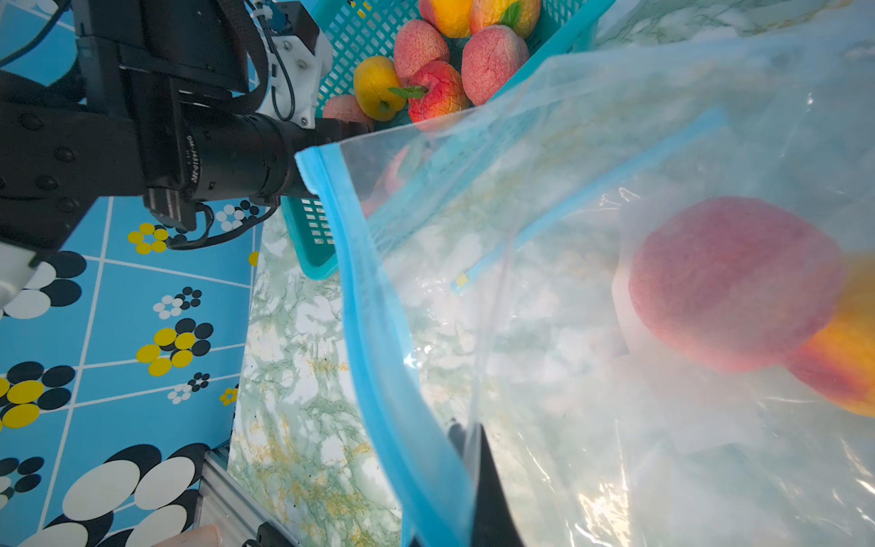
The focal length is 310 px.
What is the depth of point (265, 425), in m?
0.482
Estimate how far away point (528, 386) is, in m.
0.293
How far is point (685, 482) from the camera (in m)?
0.225
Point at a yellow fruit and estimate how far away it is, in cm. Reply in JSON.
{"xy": [375, 76], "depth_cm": 35.9}
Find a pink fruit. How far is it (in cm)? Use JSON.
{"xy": [420, 46], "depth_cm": 32.5}
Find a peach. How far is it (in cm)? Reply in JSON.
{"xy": [496, 52], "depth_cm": 27.0}
